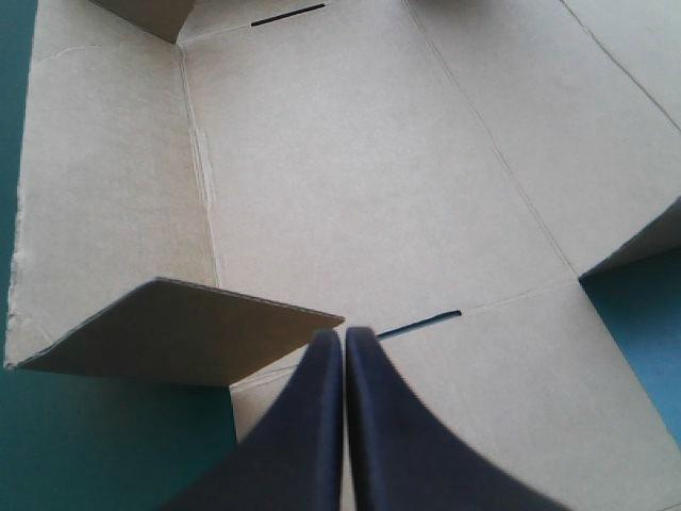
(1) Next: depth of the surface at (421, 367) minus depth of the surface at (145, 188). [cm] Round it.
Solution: -4
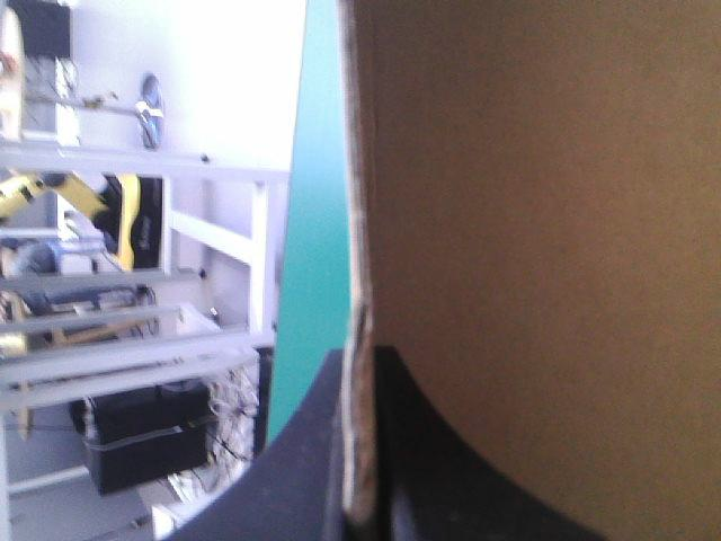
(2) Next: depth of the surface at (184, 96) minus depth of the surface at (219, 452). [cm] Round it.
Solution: 37
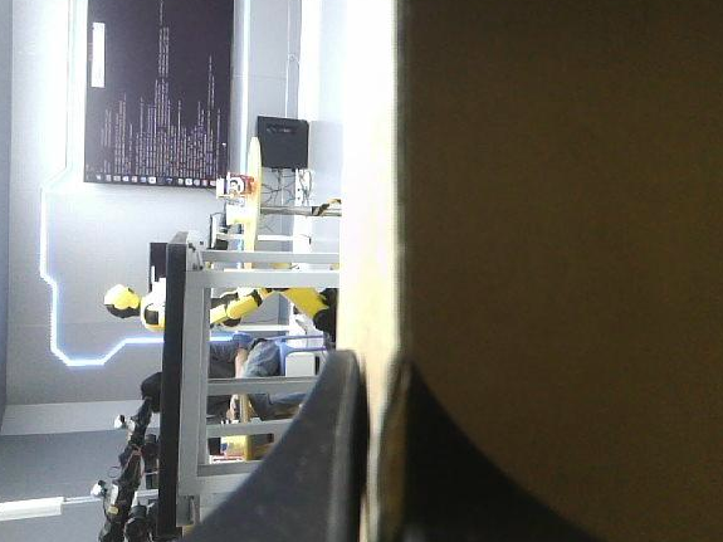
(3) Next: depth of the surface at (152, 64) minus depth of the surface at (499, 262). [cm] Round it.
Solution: 359
